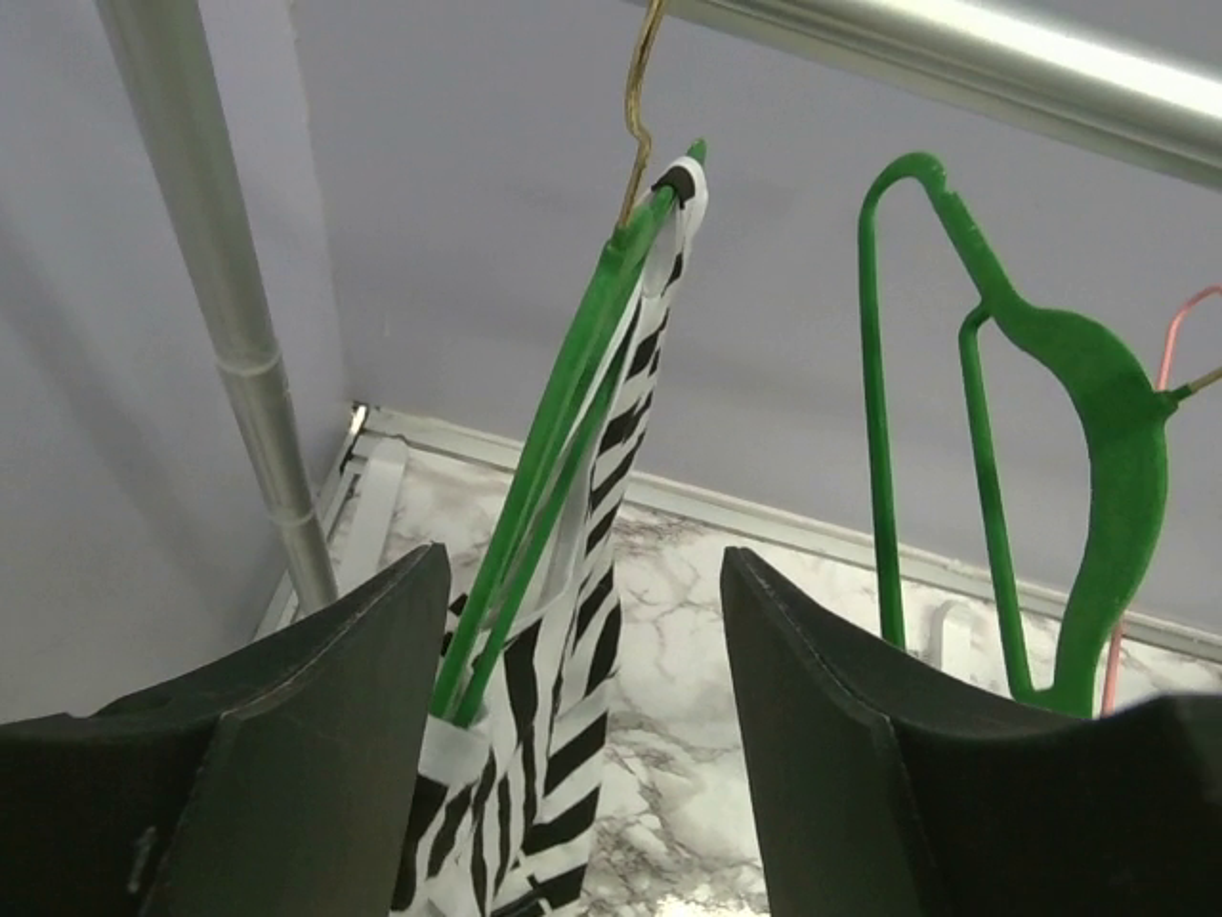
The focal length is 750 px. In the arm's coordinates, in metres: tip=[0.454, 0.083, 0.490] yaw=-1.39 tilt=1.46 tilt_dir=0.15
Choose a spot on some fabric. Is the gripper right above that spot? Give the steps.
Fabric: at (499, 845)
Spot straight below the gripper: (485, 776)
Error right in the picture: about 0.012 m
Error up in the picture: about -0.024 m
Picture right, in the arm's axes = (cos(yaw), sin(yaw)) = (cos(-1.39), sin(-1.39)) = (0.180, -0.984)
Picture up, in the arm's axes = (-sin(yaw), cos(yaw)) = (0.984, 0.180)
Move = error right * picture right + error up * picture up = 0.012 * (0.180, -0.984) + (-0.024) * (0.984, 0.180) = (-0.021, -0.016) m
New position = tip + move = (0.454, 0.083) + (-0.021, -0.016) = (0.433, 0.067) m
Length of the move = sqrt((-0.021)^2 + (-0.016)^2) = 0.026 m
Lined up (within 0.02 m)? 0.026 >= 0.02, so no
